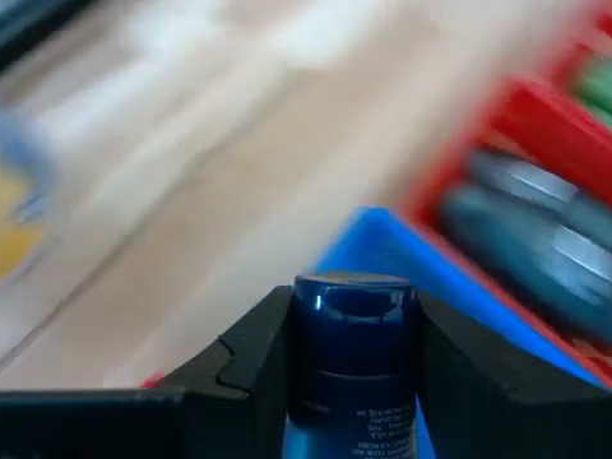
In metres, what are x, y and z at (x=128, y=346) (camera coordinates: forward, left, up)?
(0.242, 0.104, -0.069)

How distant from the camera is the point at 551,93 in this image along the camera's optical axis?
0.828ft

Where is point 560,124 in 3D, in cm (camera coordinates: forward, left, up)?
(25.3, -15.8, 6.5)

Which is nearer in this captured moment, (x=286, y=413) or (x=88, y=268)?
(x=286, y=413)

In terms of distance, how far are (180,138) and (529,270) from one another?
0.228m

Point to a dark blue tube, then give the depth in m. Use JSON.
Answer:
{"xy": [353, 351], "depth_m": 0.084}

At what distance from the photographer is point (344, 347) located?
0.085 m

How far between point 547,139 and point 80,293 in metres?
0.304

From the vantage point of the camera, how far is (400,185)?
0.945ft

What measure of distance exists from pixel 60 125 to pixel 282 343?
261 millimetres

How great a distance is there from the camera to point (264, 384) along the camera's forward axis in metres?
0.066

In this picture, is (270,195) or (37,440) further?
(270,195)

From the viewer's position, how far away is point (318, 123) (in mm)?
292

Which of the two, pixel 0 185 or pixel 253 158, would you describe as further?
pixel 253 158

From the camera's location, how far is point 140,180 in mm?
267

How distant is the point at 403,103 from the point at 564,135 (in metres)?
0.108

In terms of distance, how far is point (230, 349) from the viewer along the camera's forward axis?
0.070 metres

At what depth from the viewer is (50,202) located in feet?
0.822
